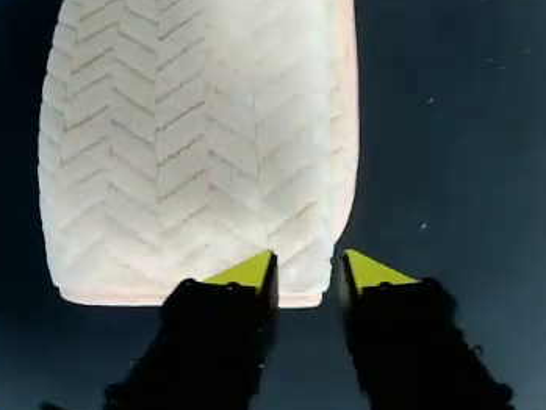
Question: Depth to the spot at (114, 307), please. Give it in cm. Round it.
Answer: 20 centimetres.

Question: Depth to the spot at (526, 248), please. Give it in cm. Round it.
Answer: 20 centimetres.

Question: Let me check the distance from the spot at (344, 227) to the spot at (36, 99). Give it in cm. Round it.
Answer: 23 centimetres.

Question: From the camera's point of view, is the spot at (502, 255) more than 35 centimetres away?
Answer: Nope.

